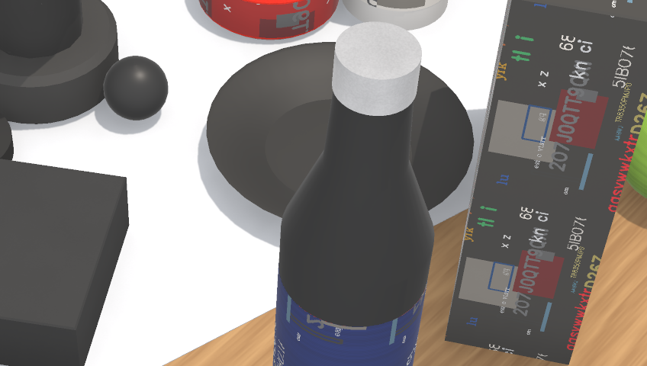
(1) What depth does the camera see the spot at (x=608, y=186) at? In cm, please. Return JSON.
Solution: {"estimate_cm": 60.8}
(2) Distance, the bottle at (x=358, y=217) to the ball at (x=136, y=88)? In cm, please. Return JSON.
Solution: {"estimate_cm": 27.2}
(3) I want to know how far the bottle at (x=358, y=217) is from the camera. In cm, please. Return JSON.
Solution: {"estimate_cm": 53.2}
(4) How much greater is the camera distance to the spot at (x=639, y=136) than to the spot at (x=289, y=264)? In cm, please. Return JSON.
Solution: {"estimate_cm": 18.7}
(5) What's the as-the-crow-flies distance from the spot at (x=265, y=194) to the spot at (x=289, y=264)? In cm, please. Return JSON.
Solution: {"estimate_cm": 18.9}
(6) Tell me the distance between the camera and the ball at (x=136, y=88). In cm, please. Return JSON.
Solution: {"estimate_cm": 77.1}
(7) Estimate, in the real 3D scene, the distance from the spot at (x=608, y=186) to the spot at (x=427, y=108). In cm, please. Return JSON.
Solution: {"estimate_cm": 20.4}
